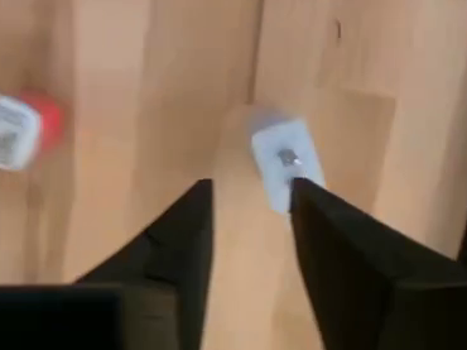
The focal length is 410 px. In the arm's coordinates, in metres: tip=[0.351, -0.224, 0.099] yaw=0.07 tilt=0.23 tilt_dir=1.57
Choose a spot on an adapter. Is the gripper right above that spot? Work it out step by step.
Adapter: at (279, 157)
Where the gripper would land: (238, 137)
Gap right in the image ≈ 0.015 m
Gap up in the image ≈ -0.001 m
Image right, in the arm's axes = (cos(yaw), sin(yaw)) = (cos(0.07), sin(0.07)) = (0.998, 0.070)
Image up, in the arm's axes = (-sin(yaw), cos(yaw)) = (-0.070, 0.998)
Move = gap right × image right + gap up × image up = 0.015 × (0.998, 0.070) + (-0.001) × (-0.070, 0.998) = (0.015, 0.000) m
New position = tip + move = (0.351, -0.224) + (0.015, 0.000) = (0.366, -0.224) m
Distance to move = √(0.015² + 0.000²) = 0.015 m
Lined up (within 0.02 m)? 0.015 < 0.02, so yes
